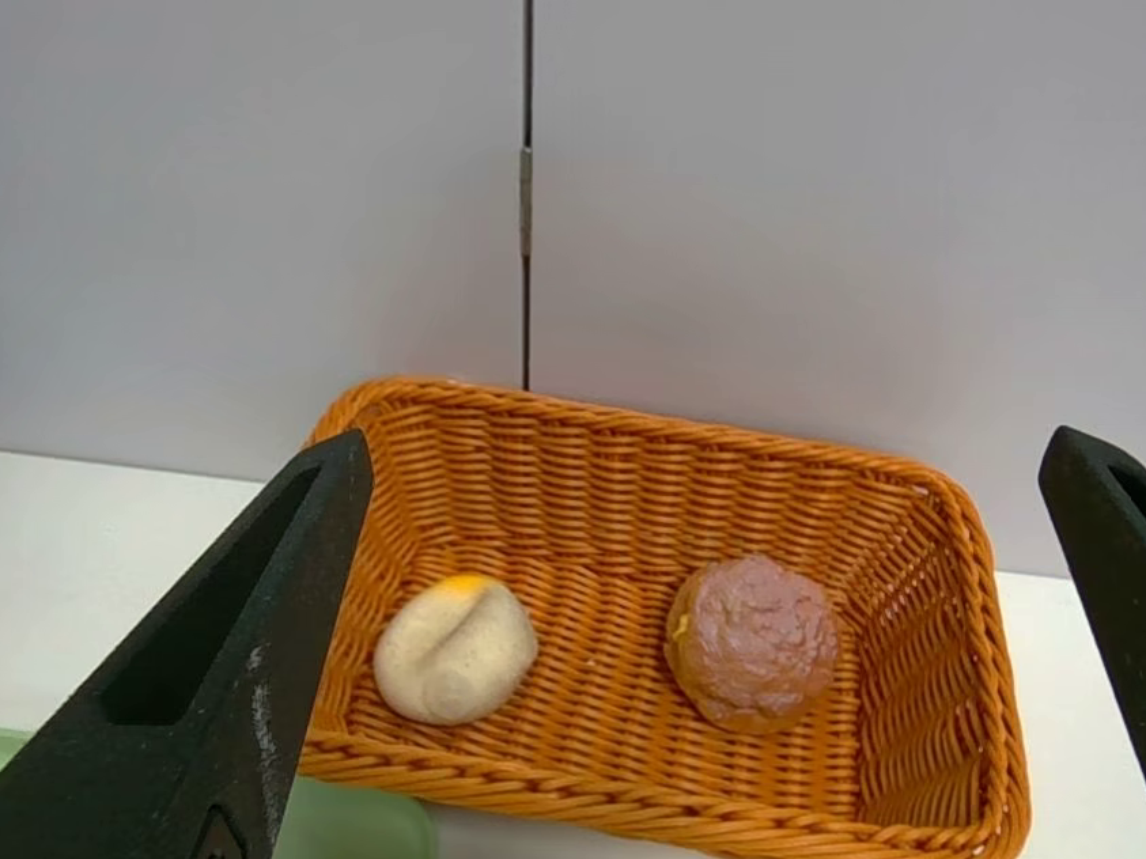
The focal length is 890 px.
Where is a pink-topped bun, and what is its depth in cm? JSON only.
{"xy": [755, 639], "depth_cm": 35.6}
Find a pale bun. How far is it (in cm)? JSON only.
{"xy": [456, 647], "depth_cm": 36.0}
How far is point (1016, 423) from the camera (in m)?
0.416
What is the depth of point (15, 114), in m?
0.350
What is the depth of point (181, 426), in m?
0.462
